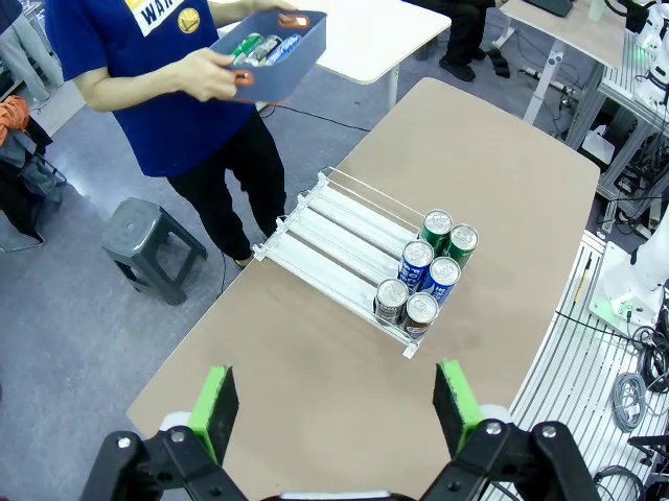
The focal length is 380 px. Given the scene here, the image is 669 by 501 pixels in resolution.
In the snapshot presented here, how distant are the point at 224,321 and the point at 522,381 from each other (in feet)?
1.96

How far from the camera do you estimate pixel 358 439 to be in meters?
0.61

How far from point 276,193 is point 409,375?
911 millimetres

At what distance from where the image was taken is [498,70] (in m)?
2.38

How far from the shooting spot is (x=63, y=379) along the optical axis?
1473 mm

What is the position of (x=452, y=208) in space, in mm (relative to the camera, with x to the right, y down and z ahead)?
(260, -101, 817)

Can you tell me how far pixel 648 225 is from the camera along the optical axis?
172.1cm

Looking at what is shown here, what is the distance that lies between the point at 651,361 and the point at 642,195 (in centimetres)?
138.7

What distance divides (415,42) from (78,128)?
2.58 metres

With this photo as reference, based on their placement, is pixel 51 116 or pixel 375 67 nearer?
pixel 375 67

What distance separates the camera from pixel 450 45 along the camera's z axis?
87.84 inches

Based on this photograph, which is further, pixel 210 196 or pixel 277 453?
pixel 210 196

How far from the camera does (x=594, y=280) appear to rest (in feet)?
2.84

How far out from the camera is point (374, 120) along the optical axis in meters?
2.18

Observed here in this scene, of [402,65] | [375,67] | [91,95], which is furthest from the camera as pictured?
[402,65]

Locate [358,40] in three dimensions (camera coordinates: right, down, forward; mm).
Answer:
(75, -738, 1163)

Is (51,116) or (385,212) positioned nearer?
(385,212)

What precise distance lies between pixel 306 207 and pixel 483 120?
55.3 centimetres

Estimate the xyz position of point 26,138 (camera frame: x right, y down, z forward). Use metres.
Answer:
(-1.725, -0.640, 1.515)

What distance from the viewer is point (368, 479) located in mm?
577

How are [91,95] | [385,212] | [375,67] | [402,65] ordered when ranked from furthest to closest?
[402,65]
[375,67]
[385,212]
[91,95]

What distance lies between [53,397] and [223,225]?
133.7cm

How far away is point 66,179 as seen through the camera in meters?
2.09
